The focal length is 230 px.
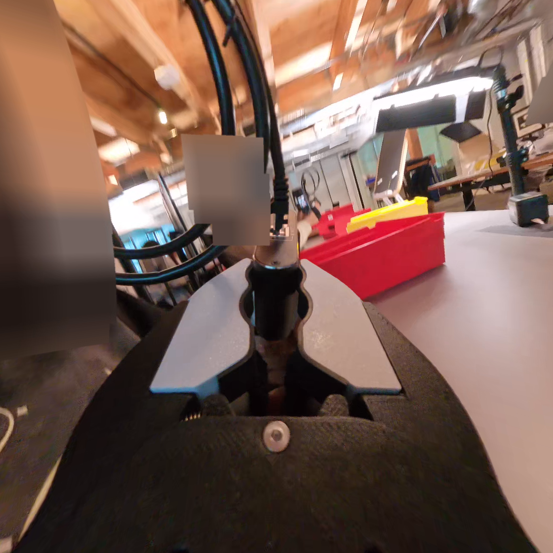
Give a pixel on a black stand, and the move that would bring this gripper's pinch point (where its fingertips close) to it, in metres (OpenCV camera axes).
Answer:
[526,206], offset (0.540, -0.142, 0.356)

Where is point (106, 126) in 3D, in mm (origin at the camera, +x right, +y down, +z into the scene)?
(-2466, -2170, 3359)

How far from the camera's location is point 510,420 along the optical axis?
16.9 cm

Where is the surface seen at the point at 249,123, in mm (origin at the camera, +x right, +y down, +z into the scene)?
(-484, -2776, 4214)

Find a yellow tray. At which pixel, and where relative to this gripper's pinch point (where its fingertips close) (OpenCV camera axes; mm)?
[392,212], offset (426, -227, 708)

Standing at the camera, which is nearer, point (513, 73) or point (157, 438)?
point (157, 438)

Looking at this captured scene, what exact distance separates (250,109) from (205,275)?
3.628 meters

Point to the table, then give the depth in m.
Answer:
(478,314), 0.291 m

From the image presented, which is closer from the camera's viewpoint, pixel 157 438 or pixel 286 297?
pixel 157 438

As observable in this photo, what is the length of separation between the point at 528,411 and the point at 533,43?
660.9 centimetres

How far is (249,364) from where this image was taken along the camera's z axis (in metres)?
0.071

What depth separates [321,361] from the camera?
7.1cm

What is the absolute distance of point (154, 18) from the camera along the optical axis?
8.231 ft

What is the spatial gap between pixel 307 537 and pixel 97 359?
0.958ft

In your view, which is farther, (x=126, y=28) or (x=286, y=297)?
(x=126, y=28)

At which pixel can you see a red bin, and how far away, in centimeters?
[382,260], 43.0 centimeters

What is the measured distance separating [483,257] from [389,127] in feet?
1.833

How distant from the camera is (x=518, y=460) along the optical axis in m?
0.148

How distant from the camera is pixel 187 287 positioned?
2660 millimetres

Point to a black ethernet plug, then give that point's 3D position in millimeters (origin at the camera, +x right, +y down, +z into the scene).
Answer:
[280,206], at (2, -34, 112)

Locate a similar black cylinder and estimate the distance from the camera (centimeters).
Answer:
(274, 302), 12.2 centimeters

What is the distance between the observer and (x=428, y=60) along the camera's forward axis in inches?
158.60

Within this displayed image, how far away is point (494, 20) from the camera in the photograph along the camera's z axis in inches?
144.47
